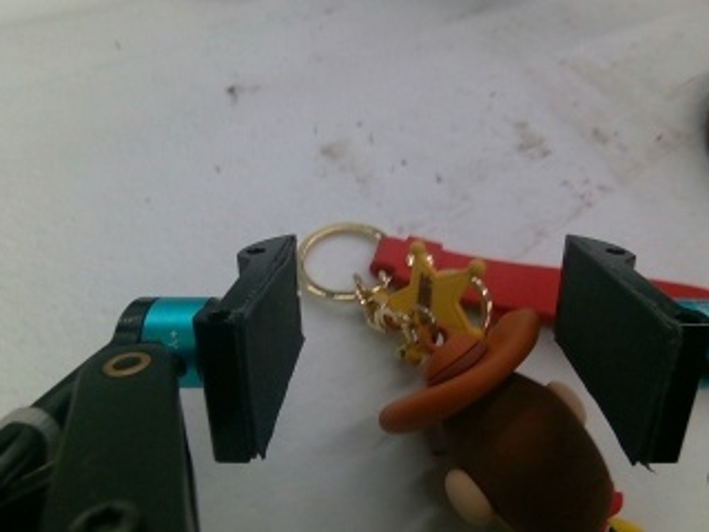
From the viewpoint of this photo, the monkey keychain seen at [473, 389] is 8.3 cm away.
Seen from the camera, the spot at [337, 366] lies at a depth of 12.6 cm.
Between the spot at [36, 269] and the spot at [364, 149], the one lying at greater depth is the spot at [364, 149].
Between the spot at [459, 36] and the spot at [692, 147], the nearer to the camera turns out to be the spot at [692, 147].
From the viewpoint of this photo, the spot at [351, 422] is 11.8 cm away.
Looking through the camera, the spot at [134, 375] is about 6.5 cm away.
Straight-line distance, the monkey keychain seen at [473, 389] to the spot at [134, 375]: 5.3 cm.
